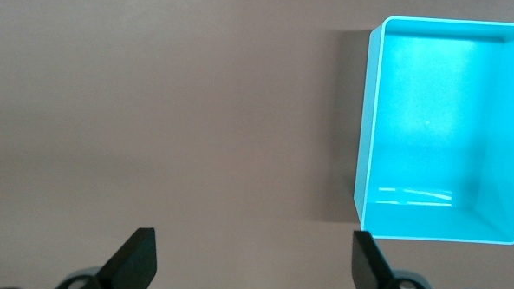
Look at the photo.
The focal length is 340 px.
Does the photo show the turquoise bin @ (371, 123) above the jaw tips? Yes.
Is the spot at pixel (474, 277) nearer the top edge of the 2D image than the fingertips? No.
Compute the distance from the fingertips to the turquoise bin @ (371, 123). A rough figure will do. That's about 35 centimeters.
